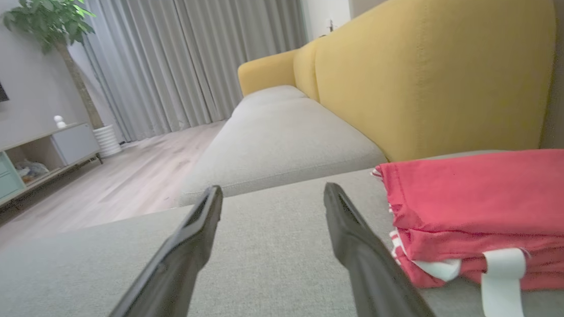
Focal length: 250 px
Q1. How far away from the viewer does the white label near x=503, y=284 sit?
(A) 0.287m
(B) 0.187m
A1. B

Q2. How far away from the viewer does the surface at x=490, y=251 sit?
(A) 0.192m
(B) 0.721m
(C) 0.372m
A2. A

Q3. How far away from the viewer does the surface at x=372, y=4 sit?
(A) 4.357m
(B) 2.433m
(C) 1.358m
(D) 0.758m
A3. C

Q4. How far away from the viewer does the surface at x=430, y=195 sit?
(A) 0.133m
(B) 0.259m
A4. B

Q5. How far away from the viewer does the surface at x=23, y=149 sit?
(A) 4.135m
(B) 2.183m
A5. B

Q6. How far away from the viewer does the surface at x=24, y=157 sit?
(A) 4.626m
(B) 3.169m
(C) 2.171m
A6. C

